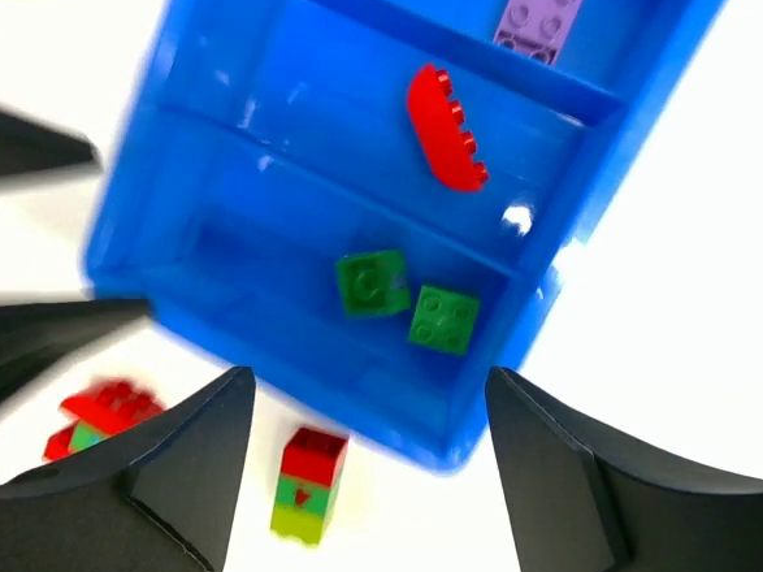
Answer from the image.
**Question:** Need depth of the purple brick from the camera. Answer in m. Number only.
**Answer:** 0.243

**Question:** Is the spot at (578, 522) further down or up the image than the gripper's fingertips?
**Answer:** down

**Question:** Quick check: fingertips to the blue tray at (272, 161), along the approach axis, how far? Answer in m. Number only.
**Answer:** 0.177

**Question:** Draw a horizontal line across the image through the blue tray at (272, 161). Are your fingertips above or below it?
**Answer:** below

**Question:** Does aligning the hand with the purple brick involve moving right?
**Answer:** yes

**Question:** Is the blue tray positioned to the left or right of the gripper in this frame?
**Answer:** left

